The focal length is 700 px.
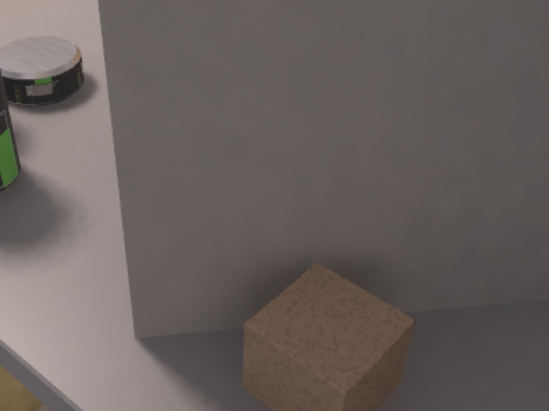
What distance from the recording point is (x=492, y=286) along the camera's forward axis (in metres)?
0.453

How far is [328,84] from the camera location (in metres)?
0.335

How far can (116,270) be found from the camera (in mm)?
467

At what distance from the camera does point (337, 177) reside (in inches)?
14.69

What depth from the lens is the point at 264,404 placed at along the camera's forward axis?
394 millimetres

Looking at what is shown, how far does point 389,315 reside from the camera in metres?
0.377

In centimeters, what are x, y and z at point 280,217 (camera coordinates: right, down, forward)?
(0.2, 0.6, 38.3)

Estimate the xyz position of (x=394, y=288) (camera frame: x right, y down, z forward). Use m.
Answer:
(0.071, 0.050, 0.437)

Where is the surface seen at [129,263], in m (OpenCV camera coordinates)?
(-0.080, 0.032, 0.384)

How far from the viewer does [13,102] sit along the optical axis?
0.618 m

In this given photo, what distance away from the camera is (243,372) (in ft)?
1.288

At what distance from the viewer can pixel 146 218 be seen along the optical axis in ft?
1.202
